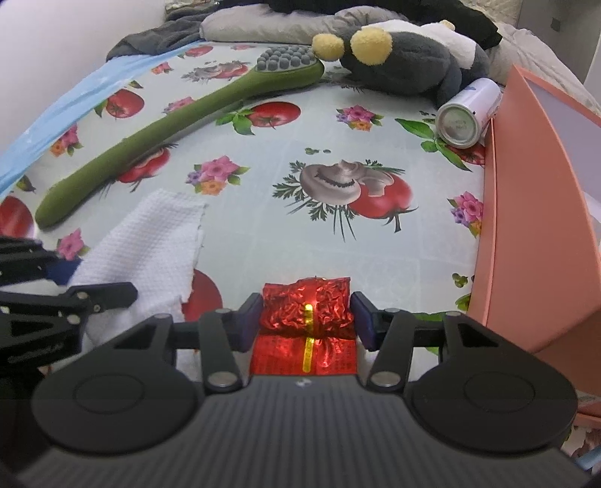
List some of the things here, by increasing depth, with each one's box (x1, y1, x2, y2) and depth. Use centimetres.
white can: [435, 78, 502, 149]; 27.2 cm
gray plush toy: [313, 20, 489, 107]; 27.2 cm
green massage stick: [35, 46, 324, 229]; 33.7 cm
gray blanket: [106, 5, 217, 61]; 62.6 cm

